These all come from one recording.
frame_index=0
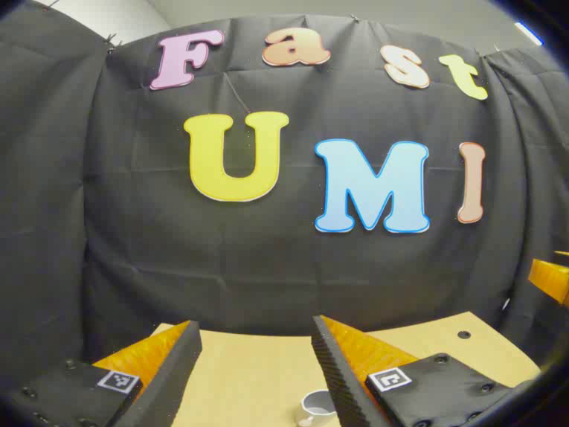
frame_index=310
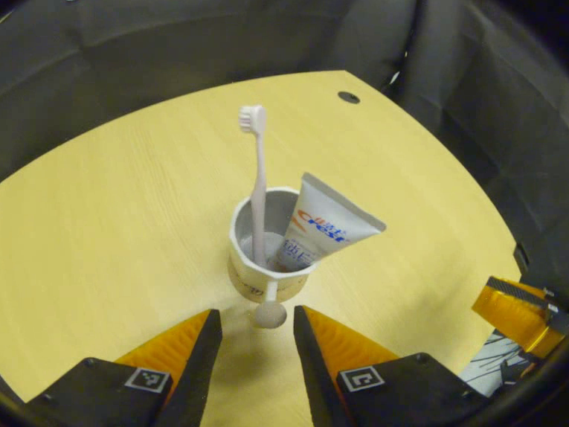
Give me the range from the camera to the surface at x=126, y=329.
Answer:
19.2 cm, roughly.
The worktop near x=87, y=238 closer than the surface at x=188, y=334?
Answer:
No
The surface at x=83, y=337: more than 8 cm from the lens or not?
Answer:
Yes
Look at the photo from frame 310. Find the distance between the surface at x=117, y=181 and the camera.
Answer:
The camera is 27.8 cm from the surface at x=117, y=181.
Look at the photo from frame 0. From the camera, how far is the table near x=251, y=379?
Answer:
It's about 46.1 cm away.
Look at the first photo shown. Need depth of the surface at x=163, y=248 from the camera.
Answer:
Estimated at 80.8 cm.
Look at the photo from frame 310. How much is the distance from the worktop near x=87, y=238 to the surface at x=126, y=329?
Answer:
About 14.5 cm apart.
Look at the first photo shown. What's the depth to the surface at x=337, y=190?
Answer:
Around 80.4 cm.
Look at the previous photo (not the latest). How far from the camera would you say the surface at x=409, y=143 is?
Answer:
79.1 cm or so.
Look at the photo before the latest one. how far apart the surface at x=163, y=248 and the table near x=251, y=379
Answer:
I get 61.7 cm.
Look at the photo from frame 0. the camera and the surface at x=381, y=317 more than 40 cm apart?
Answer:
Yes
